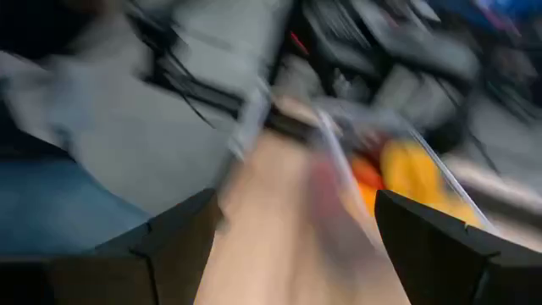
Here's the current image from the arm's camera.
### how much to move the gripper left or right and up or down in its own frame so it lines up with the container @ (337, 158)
Move the gripper 73 millimeters to the right and 72 millimeters down.

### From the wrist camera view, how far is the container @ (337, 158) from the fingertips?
The container @ (337, 158) is 252 millimeters away.

